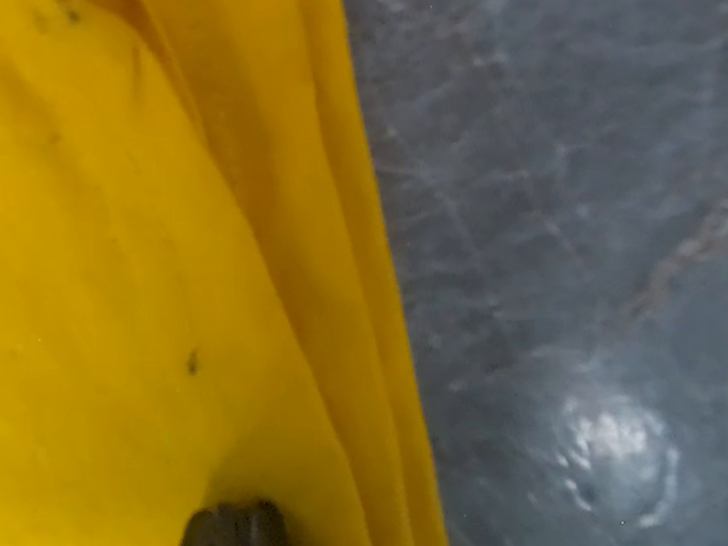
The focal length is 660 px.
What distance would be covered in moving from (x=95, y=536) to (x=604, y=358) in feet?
0.25

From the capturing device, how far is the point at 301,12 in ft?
0.26

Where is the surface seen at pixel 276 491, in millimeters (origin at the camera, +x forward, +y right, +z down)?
(100, -14, 29)

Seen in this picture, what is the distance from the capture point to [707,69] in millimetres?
81

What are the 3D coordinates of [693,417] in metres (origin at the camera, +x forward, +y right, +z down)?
(0.095, 0.039, 0.016)

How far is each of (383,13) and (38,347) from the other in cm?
6.4

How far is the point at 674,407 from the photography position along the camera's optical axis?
0.10 metres

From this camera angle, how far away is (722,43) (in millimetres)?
80

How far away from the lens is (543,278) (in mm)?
90

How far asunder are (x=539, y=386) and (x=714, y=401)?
0.02 m

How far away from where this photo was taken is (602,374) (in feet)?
0.31

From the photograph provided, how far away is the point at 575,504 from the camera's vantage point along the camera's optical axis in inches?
3.95

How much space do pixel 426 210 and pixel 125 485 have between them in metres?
0.06

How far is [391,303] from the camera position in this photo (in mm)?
91

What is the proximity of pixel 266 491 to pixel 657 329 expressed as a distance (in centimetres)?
5.5

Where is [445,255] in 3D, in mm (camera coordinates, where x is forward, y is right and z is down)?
(89, 9, -3)

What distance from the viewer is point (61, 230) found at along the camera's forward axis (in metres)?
0.09
